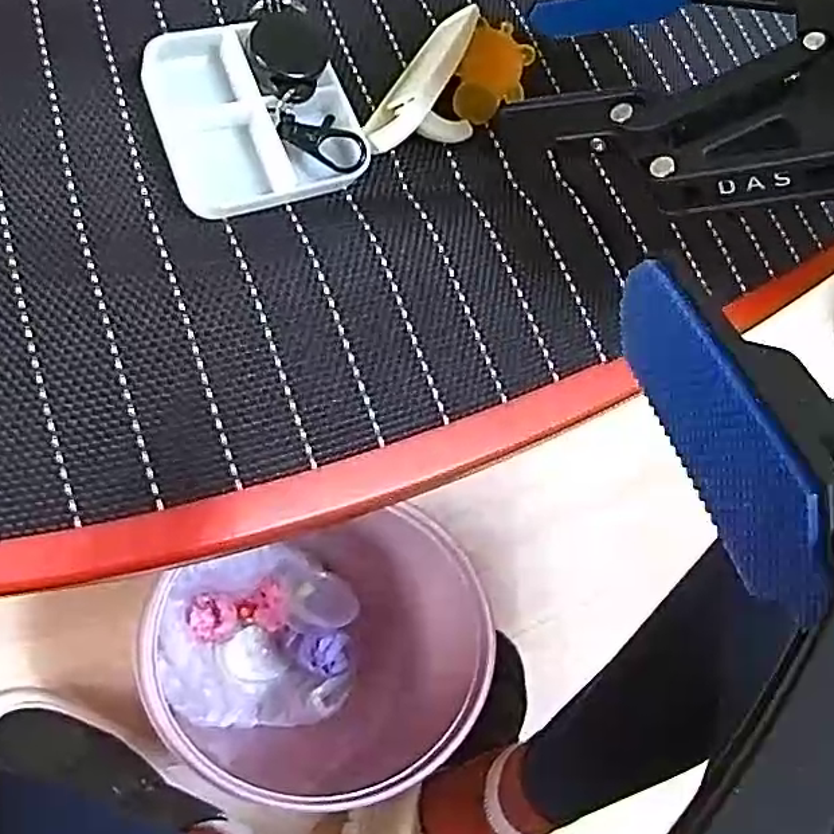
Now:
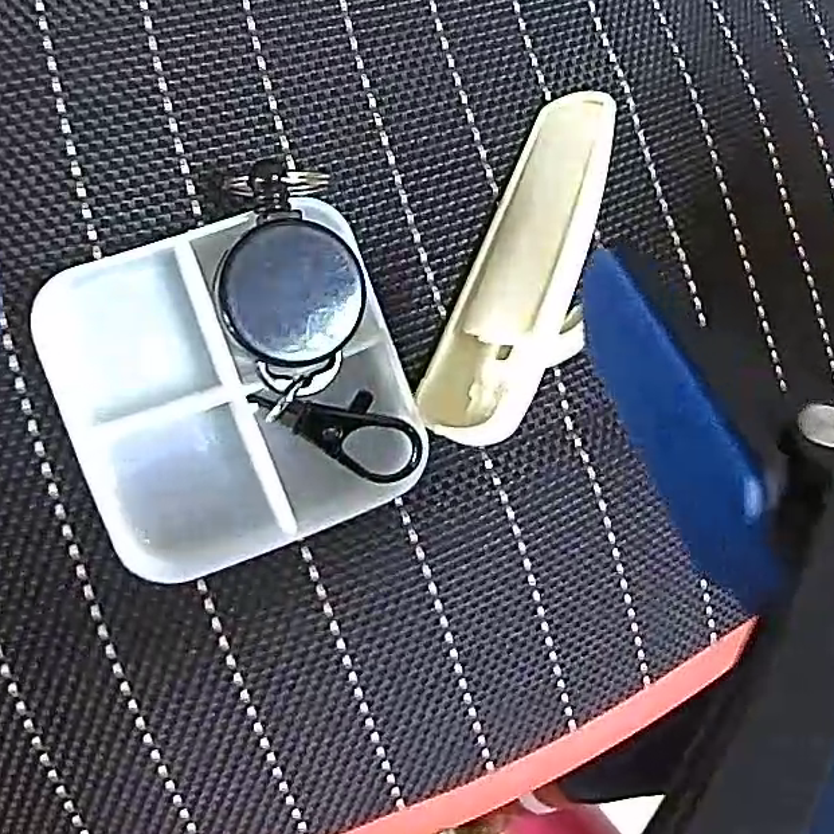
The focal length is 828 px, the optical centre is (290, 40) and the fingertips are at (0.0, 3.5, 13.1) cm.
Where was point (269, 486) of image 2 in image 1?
[271, 171]
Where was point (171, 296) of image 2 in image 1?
[218, 60]
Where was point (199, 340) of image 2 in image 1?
[232, 87]
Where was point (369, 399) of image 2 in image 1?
[335, 121]
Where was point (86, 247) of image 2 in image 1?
[168, 31]
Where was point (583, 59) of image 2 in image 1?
[451, 1]
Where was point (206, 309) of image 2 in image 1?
[239, 64]
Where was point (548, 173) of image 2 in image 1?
[436, 47]
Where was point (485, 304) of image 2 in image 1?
[398, 97]
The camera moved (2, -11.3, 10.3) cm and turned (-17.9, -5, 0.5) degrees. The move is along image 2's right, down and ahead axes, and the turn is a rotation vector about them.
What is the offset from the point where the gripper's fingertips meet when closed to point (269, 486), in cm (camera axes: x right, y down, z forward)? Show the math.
Match in image 1: (271, 171)
Lens distortion: too large to triangulate
Estimated depth ≈ 12.6 cm
Right of the camera ≈ -0.4 cm
Down from the camera ≈ 7.6 cm
Offset = (right, down, depth) - fingertips = (-0.4, 7.6, 12.6) - (0.0, 3.5, 13.1) = (-0.4, 4.1, -0.5) cm
Would closing now pinch that exact spot? no
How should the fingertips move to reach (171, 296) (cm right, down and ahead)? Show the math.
Match in image 1: (218, 60)
Lens distortion: small
Without the rotation = (218, 60) rotated by (17.9, 5, -0.5) degrees = (289, -205)
Shift in y = -205 - 296 = -501 px
Pixels from centre = -205 - 40 = -245 px
Depth = (focal length · move down - pixels from centre · move ahead) / shift = (828 · (-11.3) - (-245) · 10.3) / (-501) = (-9356.4 - (-2523.5)) / (-501) = -6832.9 / (-501) = 13.6 cm
Right of the camera ≈ -2.1 cm
Down from the camera ≈ 4.4 cm
Offset = (right, down, depth) - fingertips = (-2.1, 4.4, 13.6) - (0.0, 3.5, 13.1) = (-2.1, 0.9, 0.5) cm
Would closing now pinch that exact spot? maybe
